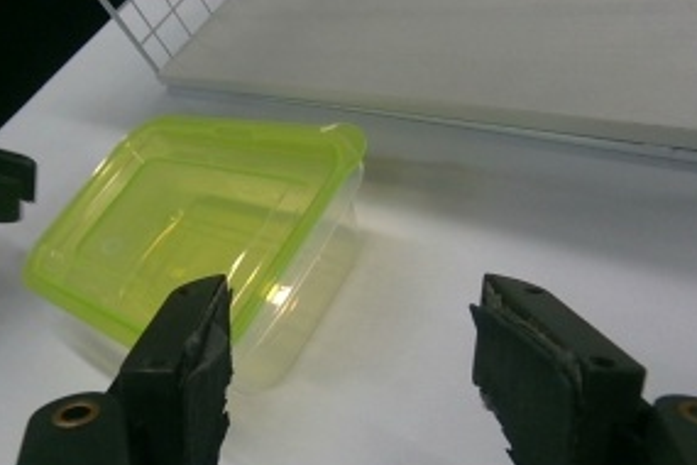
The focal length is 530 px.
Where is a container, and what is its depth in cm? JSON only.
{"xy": [218, 194], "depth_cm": 25.8}
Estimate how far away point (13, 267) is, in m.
0.357
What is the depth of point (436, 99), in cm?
24.5
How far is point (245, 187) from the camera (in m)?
0.250
